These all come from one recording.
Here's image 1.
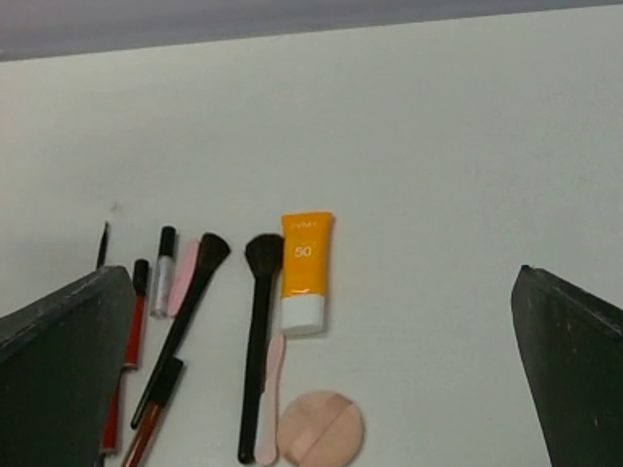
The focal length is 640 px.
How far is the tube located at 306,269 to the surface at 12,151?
About 406 millimetres
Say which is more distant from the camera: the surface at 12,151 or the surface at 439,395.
The surface at 12,151
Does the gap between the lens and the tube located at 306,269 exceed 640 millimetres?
Nope
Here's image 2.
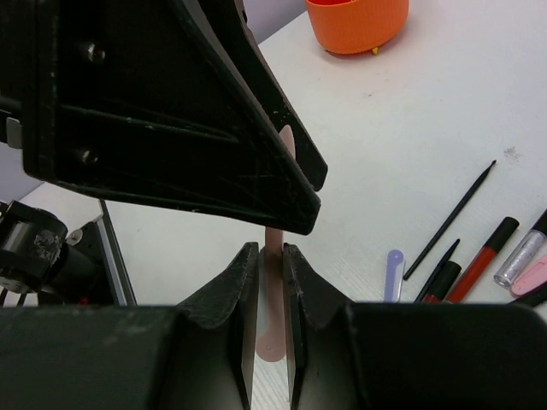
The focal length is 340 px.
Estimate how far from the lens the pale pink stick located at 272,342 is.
About 162 millimetres
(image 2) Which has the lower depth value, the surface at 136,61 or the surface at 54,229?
The surface at 136,61
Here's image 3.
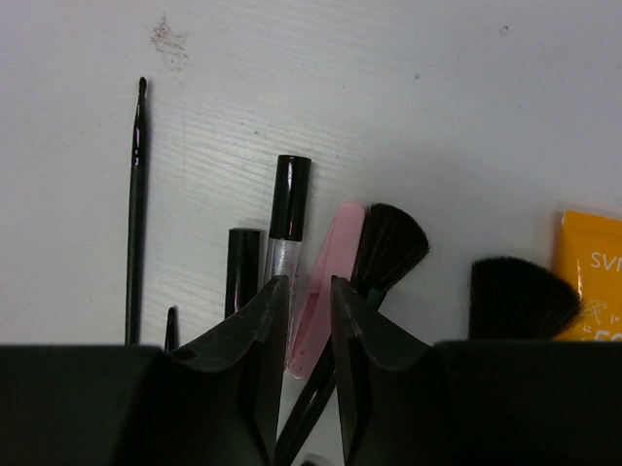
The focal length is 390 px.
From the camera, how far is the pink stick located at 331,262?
About 162 millimetres
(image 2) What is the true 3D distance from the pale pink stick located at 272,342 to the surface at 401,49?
About 486 millimetres
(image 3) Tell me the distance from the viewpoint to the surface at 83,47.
About 164 millimetres
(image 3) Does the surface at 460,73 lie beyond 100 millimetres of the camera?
Yep
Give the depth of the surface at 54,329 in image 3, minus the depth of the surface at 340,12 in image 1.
-562 millimetres
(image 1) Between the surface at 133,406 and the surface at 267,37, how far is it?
About 443 millimetres
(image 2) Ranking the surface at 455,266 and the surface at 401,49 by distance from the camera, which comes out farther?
The surface at 401,49
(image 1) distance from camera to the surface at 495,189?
About 540 millimetres
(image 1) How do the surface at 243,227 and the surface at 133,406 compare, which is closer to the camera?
The surface at 133,406
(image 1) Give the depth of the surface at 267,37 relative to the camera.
About 738 millimetres
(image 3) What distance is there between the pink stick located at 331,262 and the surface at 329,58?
About 85 millimetres
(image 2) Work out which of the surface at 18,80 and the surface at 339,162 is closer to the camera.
The surface at 18,80
